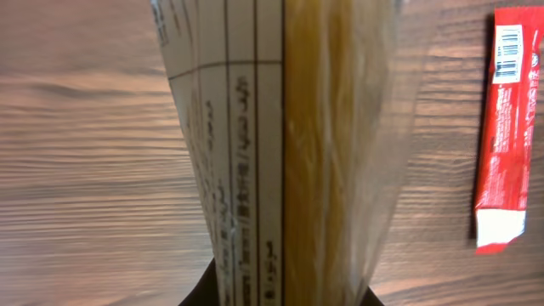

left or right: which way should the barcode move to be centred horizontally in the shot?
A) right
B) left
B) left
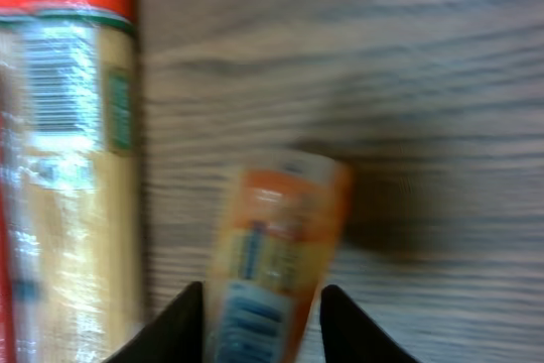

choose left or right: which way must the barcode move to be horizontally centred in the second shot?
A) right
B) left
A) right
